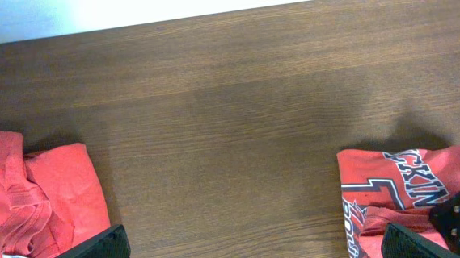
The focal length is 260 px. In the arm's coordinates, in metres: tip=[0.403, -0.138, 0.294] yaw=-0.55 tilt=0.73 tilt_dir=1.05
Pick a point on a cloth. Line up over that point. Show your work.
Cloth: pixel (396, 184)
Going straight down, the gripper lands at: (261, 223)
Offset right in the image ≈ 0.176 m
Offset up in the image ≈ 0.052 m
Image right, in the arm's axes = (cos(yaw), sin(yaw)) = (cos(-0.55), sin(-0.55)) = (0.853, -0.523)
Image up, in the arm's axes = (-sin(yaw), cos(yaw)) = (0.523, 0.853)
Move = offset right × image right + offset up × image up = 0.176 × (0.853, -0.523) + 0.052 × (0.523, 0.853) = (0.177, -0.048) m
Goal = tip + move = (0.403, -0.138) + (0.177, -0.048) = (0.580, -0.186) m
Length of the move = √(0.177² + (-0.048)²) = 0.183 m
Lined up to begin with (within 0.02 m)? 0.183 ≥ 0.02, so no
